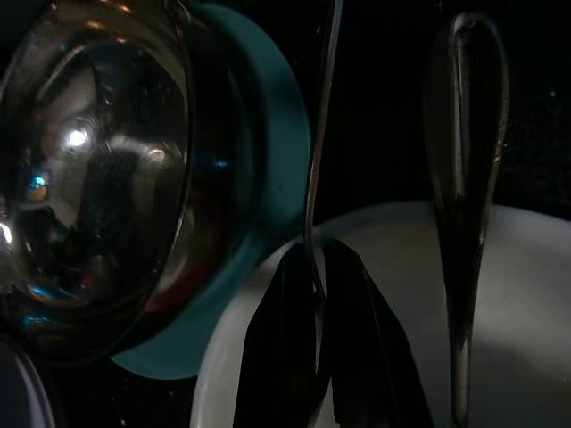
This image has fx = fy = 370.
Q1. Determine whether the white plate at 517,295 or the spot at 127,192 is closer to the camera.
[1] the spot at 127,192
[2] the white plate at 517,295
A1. [2]

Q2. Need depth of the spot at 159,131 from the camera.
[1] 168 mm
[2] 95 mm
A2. [1]

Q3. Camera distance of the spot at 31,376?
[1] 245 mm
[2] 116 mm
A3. [1]

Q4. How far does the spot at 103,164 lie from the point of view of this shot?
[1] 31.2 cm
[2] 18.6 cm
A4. [2]

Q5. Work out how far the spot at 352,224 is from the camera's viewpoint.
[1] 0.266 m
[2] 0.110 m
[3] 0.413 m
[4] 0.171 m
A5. [2]

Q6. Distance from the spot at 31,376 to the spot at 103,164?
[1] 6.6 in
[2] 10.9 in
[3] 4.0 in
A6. [1]

